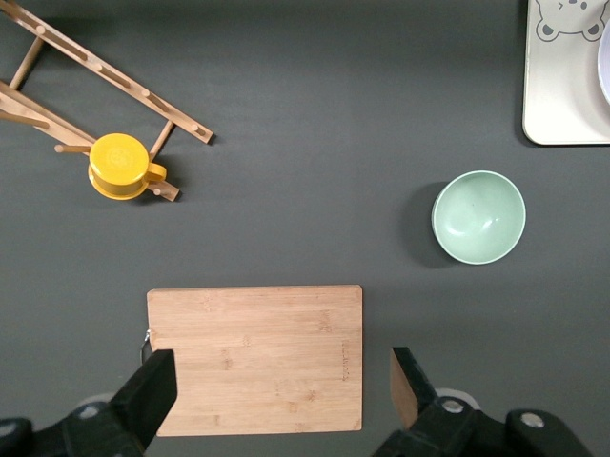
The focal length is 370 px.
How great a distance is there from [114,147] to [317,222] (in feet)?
0.973

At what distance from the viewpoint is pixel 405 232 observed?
1.912ft

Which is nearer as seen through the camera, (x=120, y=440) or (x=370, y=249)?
(x=120, y=440)

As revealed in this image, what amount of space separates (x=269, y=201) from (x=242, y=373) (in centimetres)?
27.6

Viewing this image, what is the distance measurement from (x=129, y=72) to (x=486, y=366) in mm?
729

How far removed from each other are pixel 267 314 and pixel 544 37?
60.2 centimetres

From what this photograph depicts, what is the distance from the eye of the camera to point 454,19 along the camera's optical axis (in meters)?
0.555

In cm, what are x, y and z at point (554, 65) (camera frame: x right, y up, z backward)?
(37.9, 25.8, -56.4)

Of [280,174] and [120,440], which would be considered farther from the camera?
[280,174]

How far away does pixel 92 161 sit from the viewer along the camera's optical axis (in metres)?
0.445

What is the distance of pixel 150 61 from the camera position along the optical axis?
1.791 ft

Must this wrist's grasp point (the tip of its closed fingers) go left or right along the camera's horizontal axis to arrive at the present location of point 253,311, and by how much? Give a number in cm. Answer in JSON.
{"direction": "left", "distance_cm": 7.5}

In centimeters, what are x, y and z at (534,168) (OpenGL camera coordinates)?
(35.8, 10.2, -58.0)

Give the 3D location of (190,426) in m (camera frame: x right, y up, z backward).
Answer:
(-0.189, -0.311, -0.589)

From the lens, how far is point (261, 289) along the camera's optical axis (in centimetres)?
57.1

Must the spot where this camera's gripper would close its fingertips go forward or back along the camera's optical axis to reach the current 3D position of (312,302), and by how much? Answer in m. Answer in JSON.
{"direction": "forward", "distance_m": 0.409}

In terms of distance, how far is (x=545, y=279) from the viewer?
23.51 inches

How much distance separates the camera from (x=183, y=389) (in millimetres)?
584

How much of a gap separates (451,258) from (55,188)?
0.625 meters

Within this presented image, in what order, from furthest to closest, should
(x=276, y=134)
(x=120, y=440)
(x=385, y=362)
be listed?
(x=385, y=362) → (x=276, y=134) → (x=120, y=440)

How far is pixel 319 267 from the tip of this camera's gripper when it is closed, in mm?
420

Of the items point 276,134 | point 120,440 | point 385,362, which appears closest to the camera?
point 120,440

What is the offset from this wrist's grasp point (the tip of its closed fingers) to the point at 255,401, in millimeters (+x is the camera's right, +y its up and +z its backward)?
(-73, -208, -424)

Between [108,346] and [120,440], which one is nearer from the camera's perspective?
[120,440]

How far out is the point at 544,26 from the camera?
0.558 m

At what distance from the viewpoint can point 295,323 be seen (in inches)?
22.69

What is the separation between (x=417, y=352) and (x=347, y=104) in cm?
41.2
